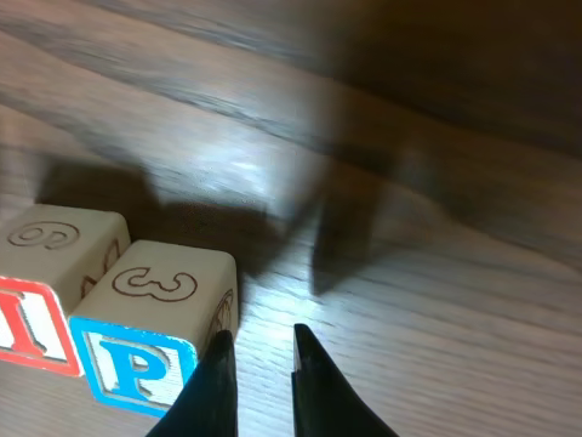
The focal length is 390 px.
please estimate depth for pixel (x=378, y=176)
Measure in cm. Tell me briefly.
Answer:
About 8.6 cm.
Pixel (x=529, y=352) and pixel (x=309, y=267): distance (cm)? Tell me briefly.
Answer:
Straight line: 5.8 cm.
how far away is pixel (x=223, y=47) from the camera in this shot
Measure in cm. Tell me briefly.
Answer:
Looks like 7.7 cm.
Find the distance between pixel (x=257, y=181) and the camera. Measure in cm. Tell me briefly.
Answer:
Somewhere near 9.1 cm.
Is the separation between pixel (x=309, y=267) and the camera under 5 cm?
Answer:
nope
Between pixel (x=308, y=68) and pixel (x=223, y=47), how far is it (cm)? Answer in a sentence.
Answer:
The distance is about 1.7 cm.
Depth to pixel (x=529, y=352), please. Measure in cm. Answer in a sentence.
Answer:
The depth is 10.3 cm.
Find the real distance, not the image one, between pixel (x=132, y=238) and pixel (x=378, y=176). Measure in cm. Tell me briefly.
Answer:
6.7 cm
